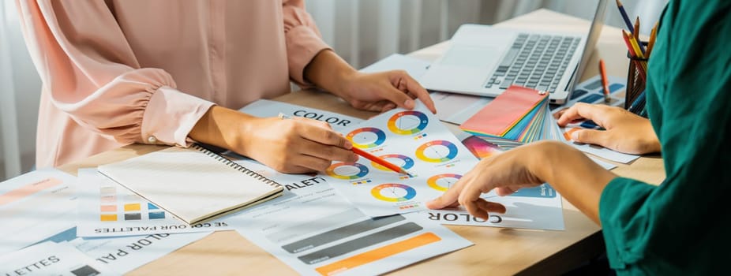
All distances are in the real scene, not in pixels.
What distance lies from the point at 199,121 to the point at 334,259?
42 centimetres

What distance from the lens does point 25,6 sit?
47.6 inches

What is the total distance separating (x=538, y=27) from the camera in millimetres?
1856

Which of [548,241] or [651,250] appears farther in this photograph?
[548,241]

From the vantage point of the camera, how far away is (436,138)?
1.29m

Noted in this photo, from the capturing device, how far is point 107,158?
1.23 m

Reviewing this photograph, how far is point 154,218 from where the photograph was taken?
3.45ft

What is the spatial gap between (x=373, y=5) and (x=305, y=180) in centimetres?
166

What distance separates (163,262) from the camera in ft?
3.15

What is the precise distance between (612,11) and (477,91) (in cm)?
190

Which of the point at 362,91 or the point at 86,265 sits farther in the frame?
the point at 362,91

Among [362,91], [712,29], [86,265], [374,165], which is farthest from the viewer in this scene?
[362,91]

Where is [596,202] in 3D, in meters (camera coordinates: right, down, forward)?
(0.28, 0.08, 0.94)

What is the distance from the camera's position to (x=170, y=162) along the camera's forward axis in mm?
1204

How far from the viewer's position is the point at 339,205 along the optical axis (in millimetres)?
1085

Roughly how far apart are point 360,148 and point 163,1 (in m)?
0.44

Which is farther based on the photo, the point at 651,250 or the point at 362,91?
the point at 362,91

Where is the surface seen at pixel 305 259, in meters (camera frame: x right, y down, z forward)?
(-0.07, 0.15, 0.95)

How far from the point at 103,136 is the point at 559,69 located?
869mm

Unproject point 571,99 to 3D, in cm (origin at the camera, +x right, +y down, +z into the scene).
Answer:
(39, -7, 148)

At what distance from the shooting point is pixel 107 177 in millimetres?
1157

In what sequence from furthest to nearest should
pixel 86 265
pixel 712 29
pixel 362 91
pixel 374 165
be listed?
pixel 362 91, pixel 374 165, pixel 86 265, pixel 712 29

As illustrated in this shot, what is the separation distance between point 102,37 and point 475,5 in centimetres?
210
